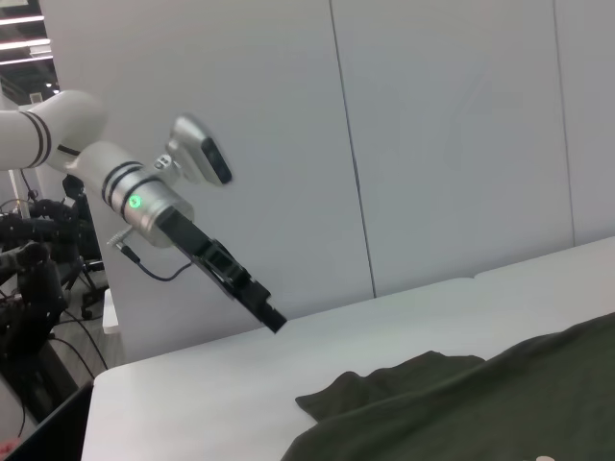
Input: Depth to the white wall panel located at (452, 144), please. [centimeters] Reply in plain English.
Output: It's 96 centimetres away.
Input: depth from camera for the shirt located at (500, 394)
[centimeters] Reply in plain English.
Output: 57 centimetres from the camera.
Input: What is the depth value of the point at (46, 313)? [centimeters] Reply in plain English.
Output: Depth: 155 centimetres.
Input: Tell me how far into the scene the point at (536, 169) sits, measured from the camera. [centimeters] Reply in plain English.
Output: 102 centimetres, roughly.
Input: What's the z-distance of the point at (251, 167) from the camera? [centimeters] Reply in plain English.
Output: 88 centimetres.
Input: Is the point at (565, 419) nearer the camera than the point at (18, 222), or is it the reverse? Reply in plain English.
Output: Should be the point at (565, 419).
